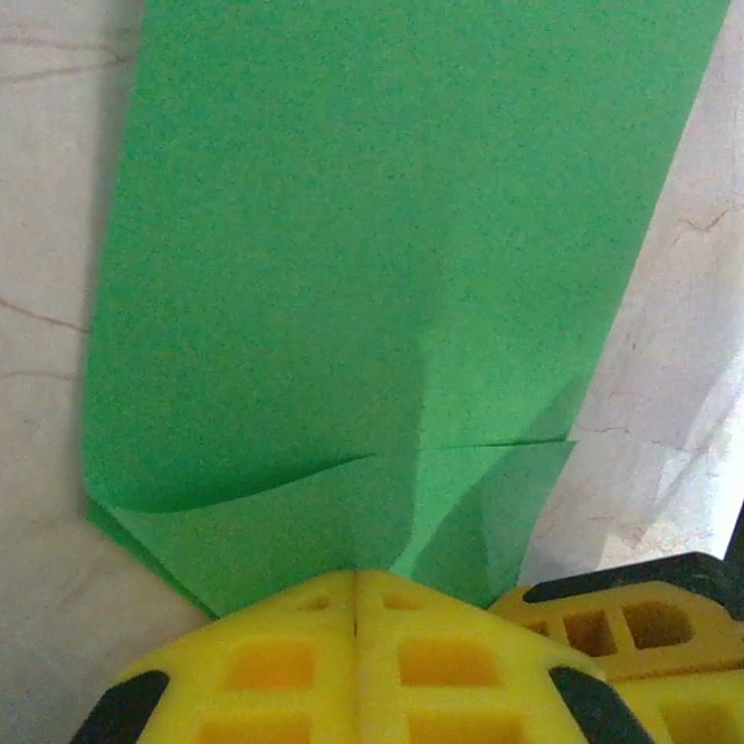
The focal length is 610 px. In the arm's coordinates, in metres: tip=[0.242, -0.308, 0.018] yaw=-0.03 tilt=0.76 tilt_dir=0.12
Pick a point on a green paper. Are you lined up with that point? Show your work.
Green paper: at (383, 202)
Going straight down, the gripper lands at: (344, 597)
Gap right in the picture ~ 0.005 m
Gap up in the picture ~ 0.058 m
Picture right, in the arm's axes = (cos(yaw), sin(yaw)) = (cos(-0.03), sin(-0.03)) = (1.000, -0.030)
Picture up, in the arm's axes = (-sin(yaw), cos(yaw)) = (0.030, 1.000)
Move = gap right * picture right + gap up * picture up = 0.005 * (1.000, -0.030) + 0.058 * (0.030, 1.000) = (0.007, 0.058) m
Goal = tip + move = (0.242, -0.308) + (0.007, 0.058) = (0.249, -0.250) m
Distance to move = sqrt(0.007**2 + 0.058**2) = 0.058 m
Lined up (within 0.02 m)? 0.058 >= 0.02, so no
